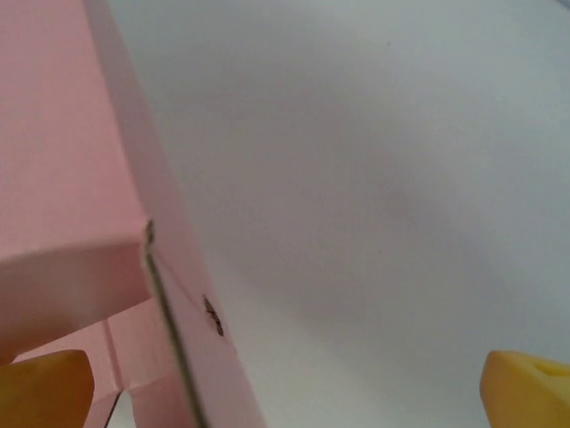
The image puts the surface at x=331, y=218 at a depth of 28.4 cm.
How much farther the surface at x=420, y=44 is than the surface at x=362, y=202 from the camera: 5.9 cm.
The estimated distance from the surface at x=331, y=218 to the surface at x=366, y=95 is 11.4 cm.
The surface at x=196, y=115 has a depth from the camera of 30.4 cm.
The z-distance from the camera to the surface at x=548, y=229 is 29.7 cm.
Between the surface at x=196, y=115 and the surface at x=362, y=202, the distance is 14.3 cm.
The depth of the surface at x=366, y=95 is 32.5 cm.
